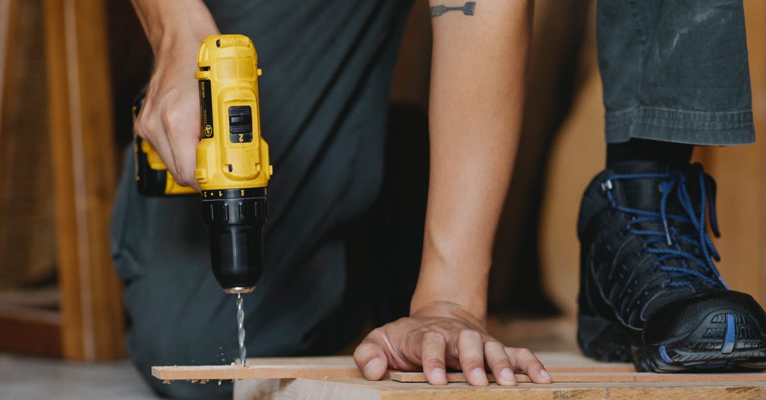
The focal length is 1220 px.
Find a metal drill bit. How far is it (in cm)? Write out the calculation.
Location: (240, 328)
Endpoints: (238, 293), (242, 365)
Apparent span = sqrt((242 - 238)**2 + (365 - 293)**2) = 72 px
Actual span ~ 5.6 cm
Depth = focal length * actual span / apparent span = 1220 * 5.6 / 72 = 94.9 cm
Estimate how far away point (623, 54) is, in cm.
101.1
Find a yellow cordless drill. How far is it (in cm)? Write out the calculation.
Location: (223, 166)
Endpoints: (216, 37), (244, 363)
Apparent span = sqrt((244 - 216)**2 + (363 - 37)**2) = 327 px
Actual span ~ 24.1 cm
Depth = focal length * actual span / apparent span = 1220 * 24.1 / 327 = 89.9 cm
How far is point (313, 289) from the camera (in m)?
1.237
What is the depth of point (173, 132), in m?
0.929
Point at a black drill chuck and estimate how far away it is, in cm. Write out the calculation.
Location: (236, 235)
Endpoints: (233, 189), (239, 292)
Apparent span = sqrt((239 - 233)**2 + (292 - 189)**2) = 103 px
Actual span ~ 7.6 cm
Depth = focal length * actual span / apparent span = 1220 * 7.6 / 103 = 90.0 cm
